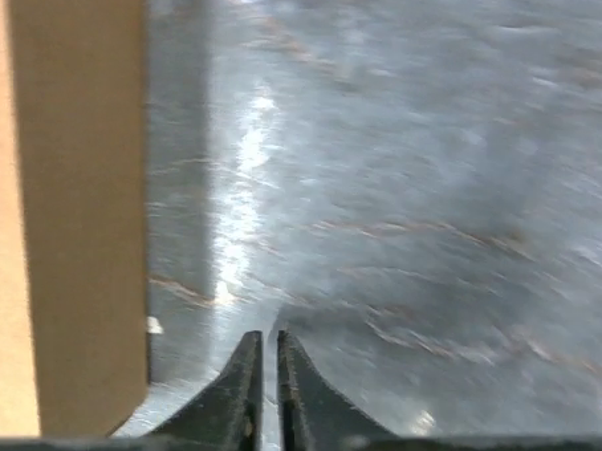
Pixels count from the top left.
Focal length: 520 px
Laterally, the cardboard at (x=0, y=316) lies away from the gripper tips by 6.2 cm to the left.
